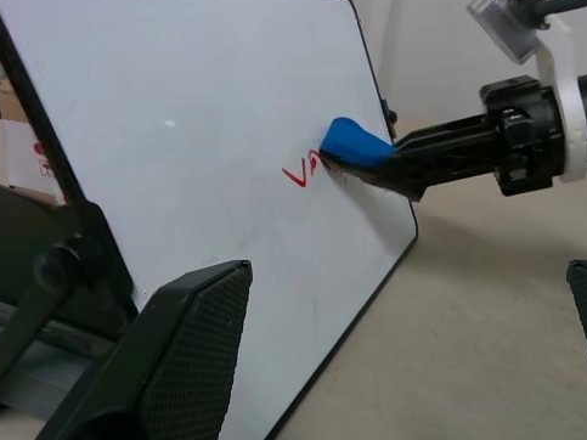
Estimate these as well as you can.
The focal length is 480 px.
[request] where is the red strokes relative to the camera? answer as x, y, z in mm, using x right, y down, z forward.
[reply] (-31, -30, 260)
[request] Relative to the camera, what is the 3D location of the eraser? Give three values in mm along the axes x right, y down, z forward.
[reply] (-4, -55, 276)
